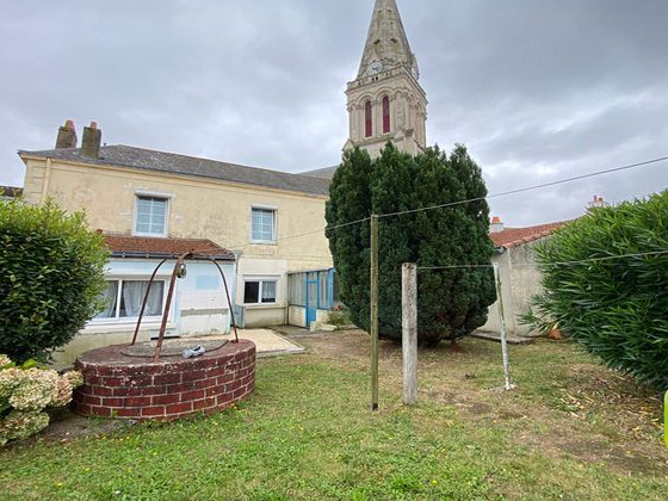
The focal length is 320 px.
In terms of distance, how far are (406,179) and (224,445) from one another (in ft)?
20.5

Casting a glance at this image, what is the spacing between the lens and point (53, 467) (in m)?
3.01

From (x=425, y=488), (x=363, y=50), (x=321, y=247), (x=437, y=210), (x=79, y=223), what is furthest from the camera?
(x=363, y=50)

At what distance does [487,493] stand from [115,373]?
4.06m

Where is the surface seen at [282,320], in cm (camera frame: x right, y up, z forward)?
(-223, -309, 1439)

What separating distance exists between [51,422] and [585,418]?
651 cm

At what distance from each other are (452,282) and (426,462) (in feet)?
15.9

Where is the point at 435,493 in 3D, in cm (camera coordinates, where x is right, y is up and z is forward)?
(78, -183, 239)

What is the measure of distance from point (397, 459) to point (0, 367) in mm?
4090

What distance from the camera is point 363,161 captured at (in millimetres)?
8243

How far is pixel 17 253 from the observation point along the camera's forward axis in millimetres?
3939

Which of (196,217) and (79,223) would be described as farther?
(196,217)

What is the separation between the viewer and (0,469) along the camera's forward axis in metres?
2.99

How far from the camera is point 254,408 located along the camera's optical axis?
445 cm

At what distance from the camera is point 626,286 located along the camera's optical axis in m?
4.31

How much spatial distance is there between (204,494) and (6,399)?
2.46 metres

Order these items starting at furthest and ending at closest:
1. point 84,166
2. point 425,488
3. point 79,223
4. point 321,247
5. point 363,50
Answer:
point 363,50 → point 321,247 → point 84,166 → point 79,223 → point 425,488

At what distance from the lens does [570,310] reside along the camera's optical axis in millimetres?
4996

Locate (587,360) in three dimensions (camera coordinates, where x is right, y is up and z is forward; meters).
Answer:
(5.73, -2.48, 6.94)

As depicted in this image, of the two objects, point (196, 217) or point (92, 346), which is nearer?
point (92, 346)

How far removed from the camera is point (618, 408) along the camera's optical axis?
4.28m

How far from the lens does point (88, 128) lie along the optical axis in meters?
12.4

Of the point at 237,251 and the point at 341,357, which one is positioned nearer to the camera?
the point at 341,357
